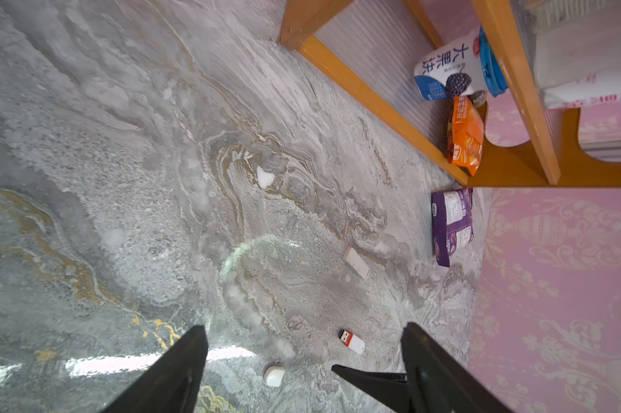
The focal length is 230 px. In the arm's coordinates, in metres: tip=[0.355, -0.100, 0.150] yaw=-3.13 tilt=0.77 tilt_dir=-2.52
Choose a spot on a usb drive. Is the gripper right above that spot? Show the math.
Usb drive: pixel (353, 341)
Where the gripper would land: (206, 258)
Offset right in the image ≈ 0.186 m
Offset up in the image ≈ -0.141 m
Image right, in the arm's axes = (cos(yaw), sin(yaw)) = (cos(-3.13), sin(-3.13)) = (-1.000, -0.012)
Image up, in the arm's axes = (-sin(yaw), cos(yaw)) = (0.012, -1.000)
Move = offset right × image right + offset up × image up = 0.186 × (-1.000, -0.012) + (-0.141) × (0.012, -1.000) = (-0.188, 0.139) m
Target = tip + move = (0.355, -0.100) + (-0.188, 0.139) = (0.167, 0.039) m
Length of the move = √((-0.188)² + 0.139²) = 0.234 m
Lined up (within 0.02 m)? 0.234 ≥ 0.02, so no
